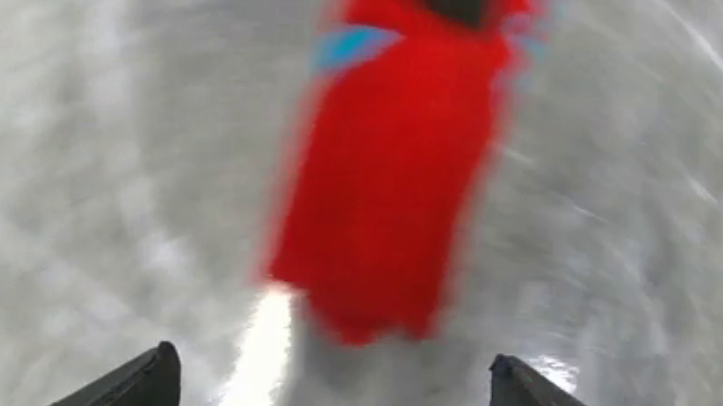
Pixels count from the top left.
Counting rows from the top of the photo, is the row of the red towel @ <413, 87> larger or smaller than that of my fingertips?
The row number is smaller for the red towel @ <413, 87>.
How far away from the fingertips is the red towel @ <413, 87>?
Close to 8.8 centimeters.
